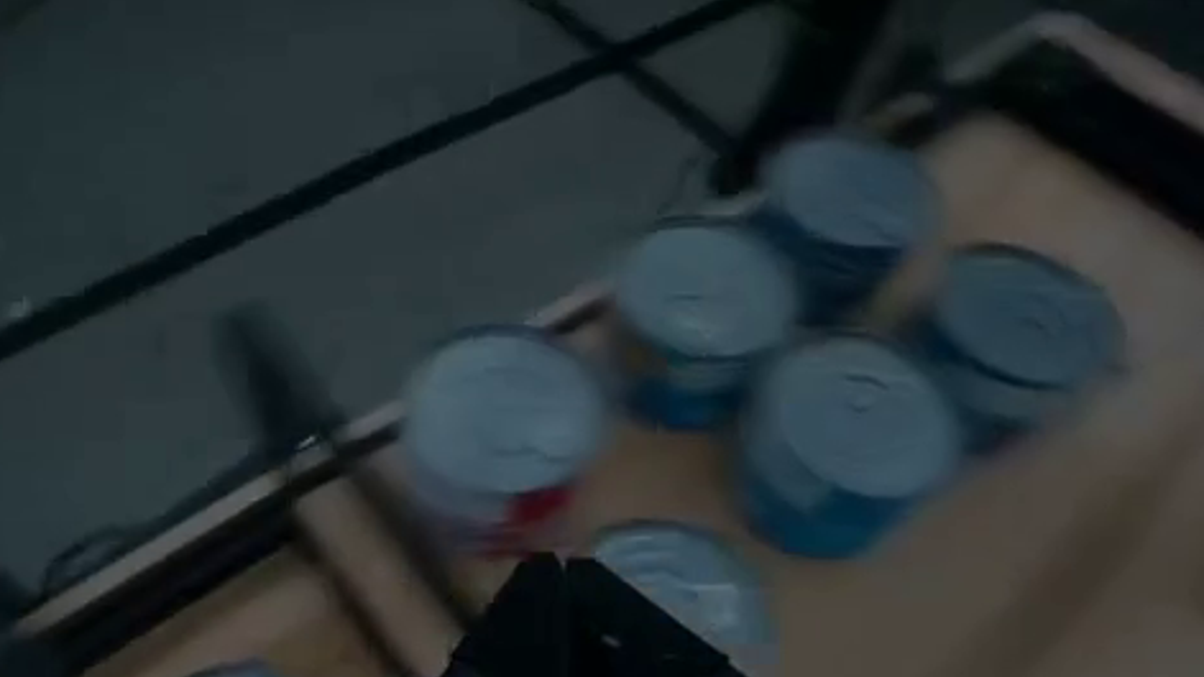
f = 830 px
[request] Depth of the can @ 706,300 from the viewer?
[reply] ~38.2cm
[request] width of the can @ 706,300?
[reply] ~8.1cm
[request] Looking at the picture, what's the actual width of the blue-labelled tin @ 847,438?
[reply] ~10.0cm
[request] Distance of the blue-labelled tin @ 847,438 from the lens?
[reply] ~34.5cm
